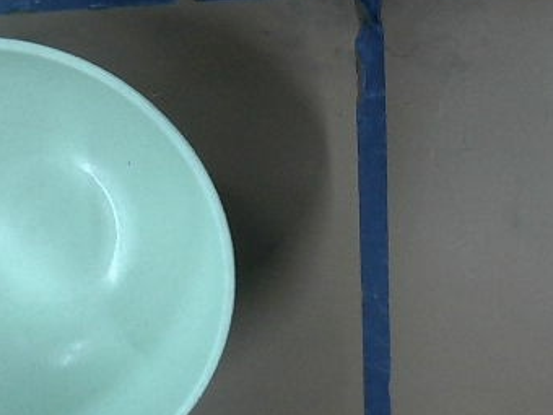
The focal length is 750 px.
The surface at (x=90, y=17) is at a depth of 25cm.
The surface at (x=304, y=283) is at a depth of 27cm.
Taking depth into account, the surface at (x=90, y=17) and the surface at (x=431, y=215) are 14cm apart.
